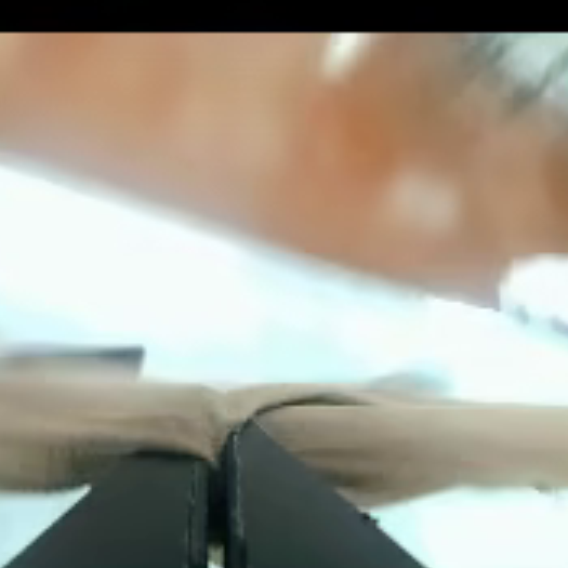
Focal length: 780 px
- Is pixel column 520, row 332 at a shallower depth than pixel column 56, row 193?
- No.
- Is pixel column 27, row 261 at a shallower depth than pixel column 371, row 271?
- Yes.
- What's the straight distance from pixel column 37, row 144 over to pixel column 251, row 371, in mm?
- 281 mm.
